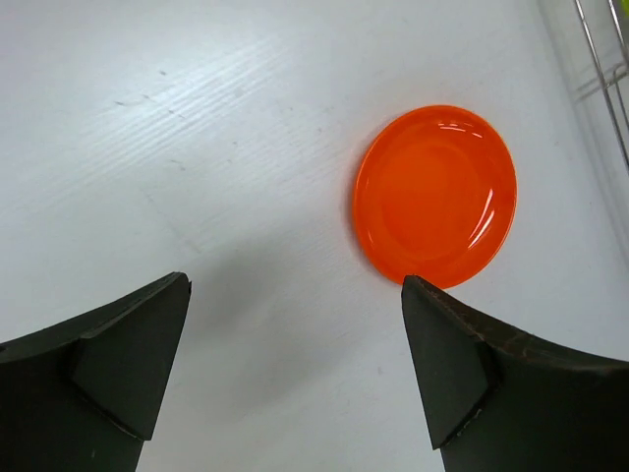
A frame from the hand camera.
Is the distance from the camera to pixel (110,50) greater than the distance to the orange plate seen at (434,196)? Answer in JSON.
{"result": false}
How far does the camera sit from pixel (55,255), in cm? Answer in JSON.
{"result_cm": 27.1}
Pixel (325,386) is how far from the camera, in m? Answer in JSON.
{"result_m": 0.336}
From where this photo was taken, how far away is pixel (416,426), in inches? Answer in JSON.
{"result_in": 14.4}
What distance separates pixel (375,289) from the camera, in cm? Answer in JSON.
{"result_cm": 33.3}
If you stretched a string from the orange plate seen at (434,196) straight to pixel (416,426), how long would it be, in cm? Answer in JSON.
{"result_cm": 21.8}
